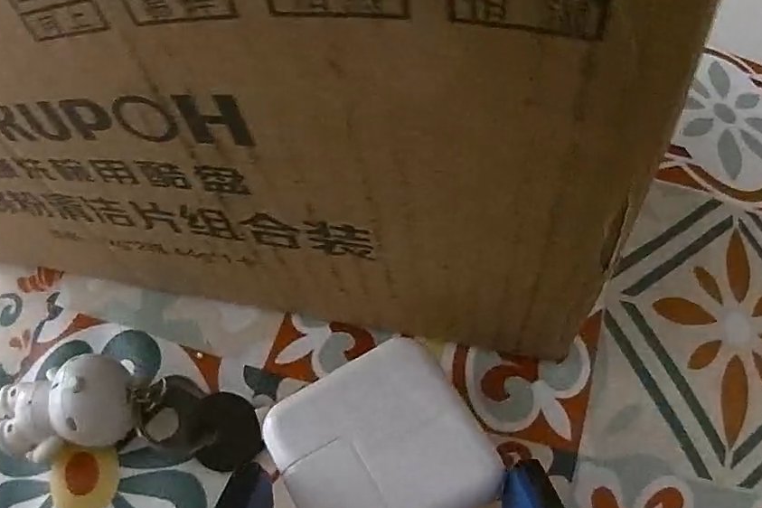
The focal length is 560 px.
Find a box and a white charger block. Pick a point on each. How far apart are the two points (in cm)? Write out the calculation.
Box: at (324, 14), depth ≈ 5.7 cm
White charger block: at (384, 459), depth ≈ 10.5 cm
Gap in the image plane ≈ 6.1 cm
Depth gap = 10.5 − 5.7 = 4.8 cm
Total distance = √(gap in the image plane² + depth gap²) = √(6.1² + 4.8²) = 7.8 cm
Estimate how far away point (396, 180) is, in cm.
8.6
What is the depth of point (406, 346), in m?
0.126
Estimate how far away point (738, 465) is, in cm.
13.1
